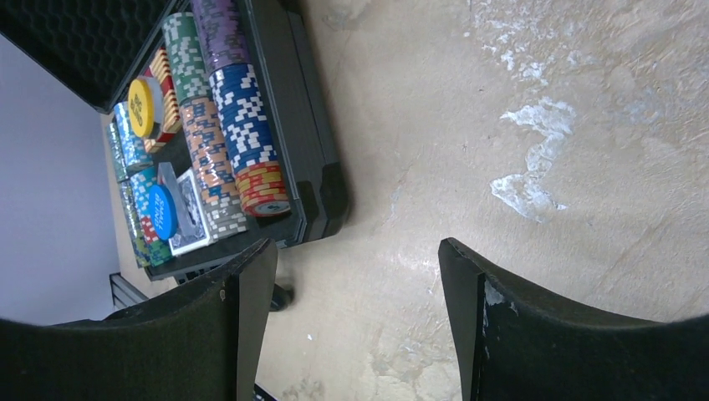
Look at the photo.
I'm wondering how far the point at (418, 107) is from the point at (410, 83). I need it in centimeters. Roughly 1.5 cm in a straight line.
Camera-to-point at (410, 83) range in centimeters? It's 22.0 cm away.
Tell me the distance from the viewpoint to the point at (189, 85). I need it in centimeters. About 26.9 cm from the camera.
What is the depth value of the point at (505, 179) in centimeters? 19.0 cm, roughly.
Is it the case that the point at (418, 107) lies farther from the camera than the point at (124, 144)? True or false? false
